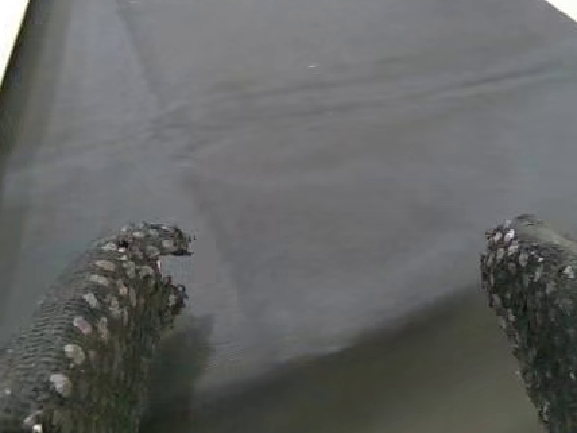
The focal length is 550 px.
The z-distance from the camera to the point at [394, 85] is 10.7 inches.
In this image, the depth of the point at [490, 163] is roughly 9.2 inches.
The direct distance between the point at [394, 85] and the point at [251, 229] works out to 4.8 inches.
In camera coordinates, the point at [251, 229] has a depth of 7.7 inches.
The point at [486, 203] and the point at [108, 281] are 6.8 inches apart.
Relative to the camera, the point at [486, 203] sits at a depth of 8.5 inches.
